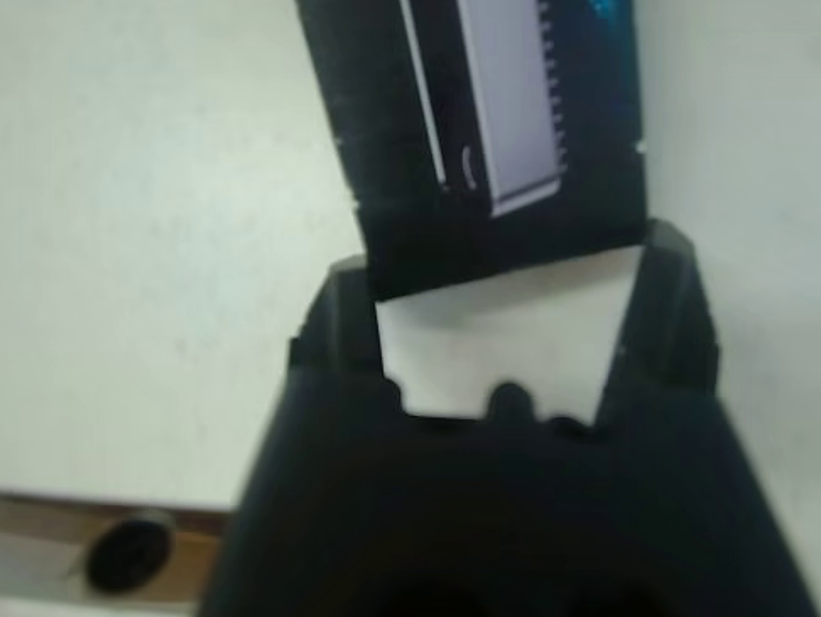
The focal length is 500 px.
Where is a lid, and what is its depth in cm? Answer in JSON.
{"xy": [492, 71], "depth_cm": 9.1}
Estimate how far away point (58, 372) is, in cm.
13.6
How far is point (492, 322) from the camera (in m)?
0.125
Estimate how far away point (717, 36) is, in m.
0.117
